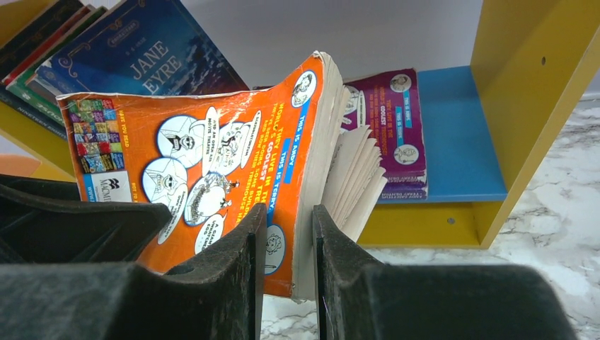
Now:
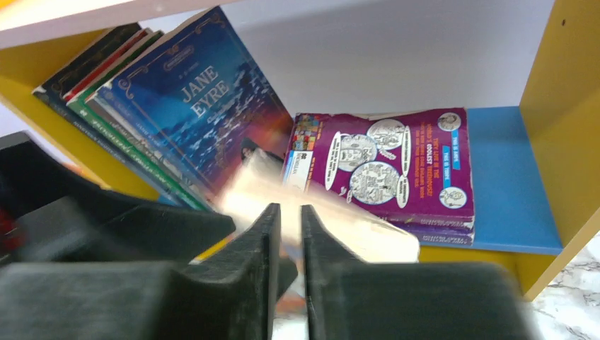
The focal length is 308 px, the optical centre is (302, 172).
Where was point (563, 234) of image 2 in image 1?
[507, 180]
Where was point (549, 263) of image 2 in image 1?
[498, 209]
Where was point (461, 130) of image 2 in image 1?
[412, 90]
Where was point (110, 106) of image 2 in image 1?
[53, 87]
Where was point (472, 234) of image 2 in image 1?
[426, 188]
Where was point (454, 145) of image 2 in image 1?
[406, 105]
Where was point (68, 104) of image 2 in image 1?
[8, 88]
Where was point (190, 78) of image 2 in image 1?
[139, 55]
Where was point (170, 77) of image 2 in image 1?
[117, 54]
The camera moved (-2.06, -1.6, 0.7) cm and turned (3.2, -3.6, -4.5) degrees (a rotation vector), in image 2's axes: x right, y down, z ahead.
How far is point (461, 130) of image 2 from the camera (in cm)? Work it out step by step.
In image 1: (412, 90)
Lens distortion: small
With the camera's turn undone = (412, 90) rotated by (-3.2, 3.6, 4.5) degrees = (438, 116)
Disparity in x = 438 - 461 = -23 px
Pixels from centre = 438 - 302 = 136 px
Depth = (focal length · move right - pixels from centre · move ahead) / disparity = (308 · (-2.06) - 136 · 0.7) / (-23) = (-634.48 - 95.2) / (-23) = -729.68 / (-23) = 31.7 cm
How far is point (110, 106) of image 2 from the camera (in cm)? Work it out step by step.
In image 1: (53, 87)
Lens distortion: small
With the camera's turn undone = (53, 87) rotated by (-3.2, 3.6, 4.5) degrees = (93, 91)
Disparity in x = 93 - 110 = -17 px
Pixels from centre = 93 - 302 = -209 px
Depth = (focal length · move right - pixels from centre · move ahead) / disparity = (308 · (-2.06) - (-209) · 0.7) / (-17) = (-634.48 - (-146.3)) / (-17) = -488.18 / (-17) = 28.7 cm
